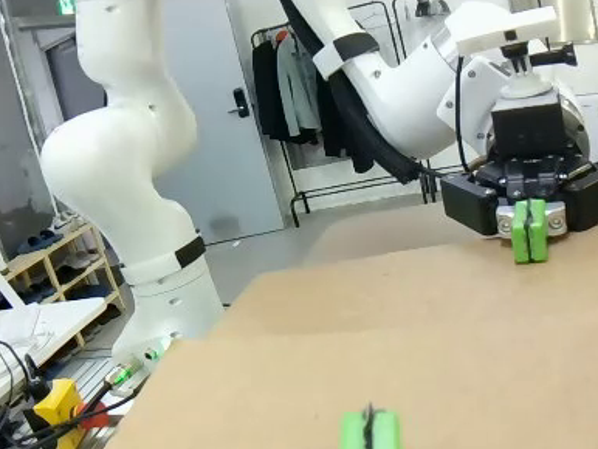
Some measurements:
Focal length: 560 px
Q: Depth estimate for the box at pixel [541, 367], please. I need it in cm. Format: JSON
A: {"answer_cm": 18.3}
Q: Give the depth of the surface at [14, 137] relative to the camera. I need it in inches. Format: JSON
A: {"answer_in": 125.2}
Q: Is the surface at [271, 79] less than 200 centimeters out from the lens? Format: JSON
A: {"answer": false}
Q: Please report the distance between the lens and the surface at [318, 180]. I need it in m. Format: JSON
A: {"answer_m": 4.305}
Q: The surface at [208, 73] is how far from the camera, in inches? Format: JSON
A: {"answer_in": 152.4}
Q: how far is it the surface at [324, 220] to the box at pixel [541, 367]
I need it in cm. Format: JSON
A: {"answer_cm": 388.2}
